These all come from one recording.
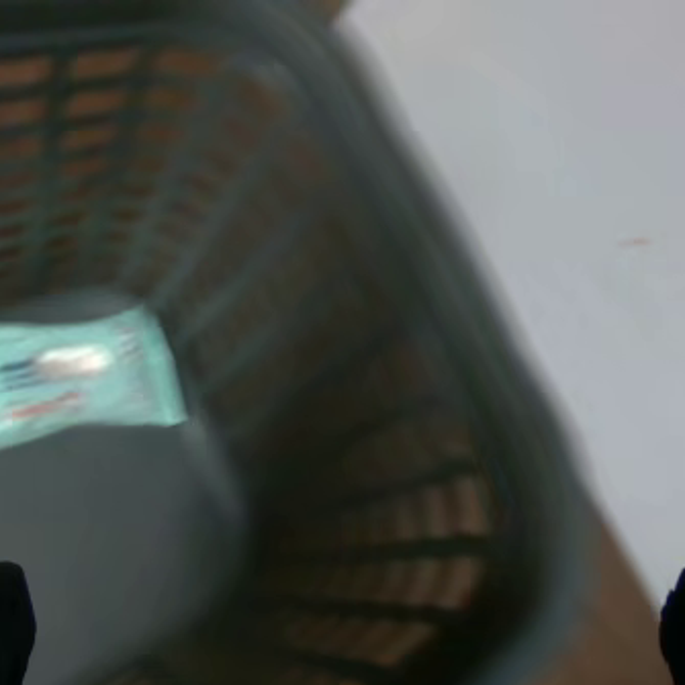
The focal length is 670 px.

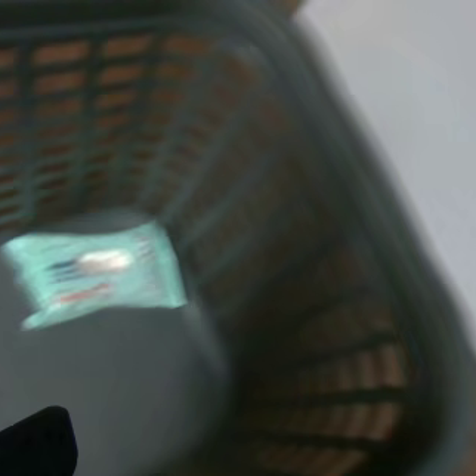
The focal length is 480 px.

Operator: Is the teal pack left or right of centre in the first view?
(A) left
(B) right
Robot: A
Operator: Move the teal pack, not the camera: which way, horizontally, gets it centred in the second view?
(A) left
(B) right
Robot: B
